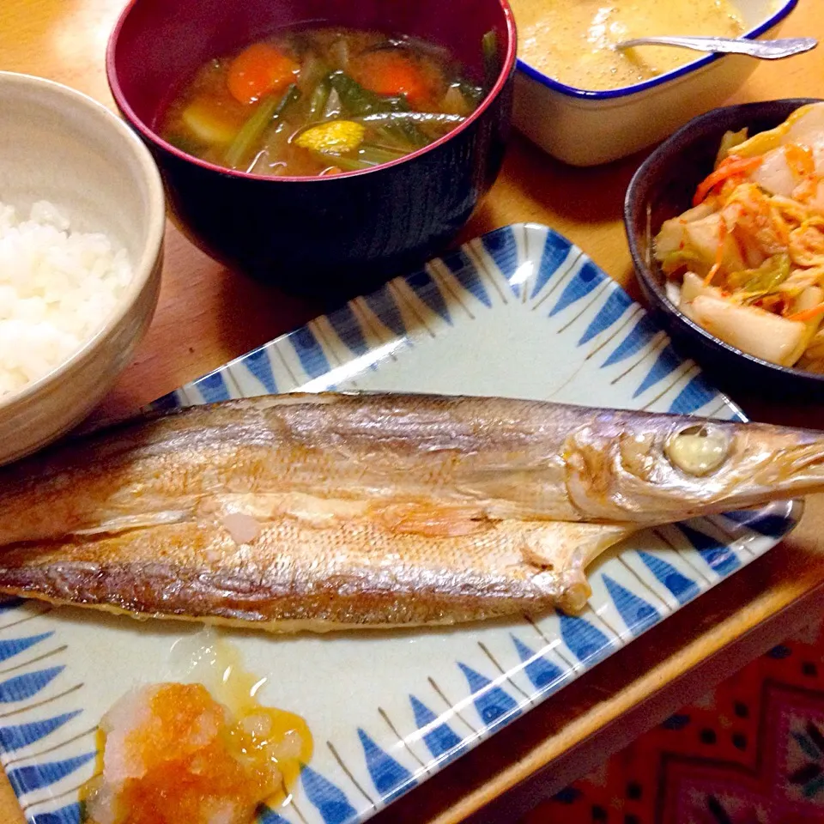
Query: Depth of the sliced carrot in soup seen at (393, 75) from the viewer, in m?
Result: 0.364 m
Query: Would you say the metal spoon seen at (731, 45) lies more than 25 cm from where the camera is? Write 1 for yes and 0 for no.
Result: 1
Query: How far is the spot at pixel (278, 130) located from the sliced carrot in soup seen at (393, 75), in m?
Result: 0.041 m
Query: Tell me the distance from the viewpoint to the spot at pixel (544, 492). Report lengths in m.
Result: 0.317 m
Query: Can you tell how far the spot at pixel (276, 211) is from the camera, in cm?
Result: 31.5 cm
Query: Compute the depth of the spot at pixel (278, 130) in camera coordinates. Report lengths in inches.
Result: 13.9 in
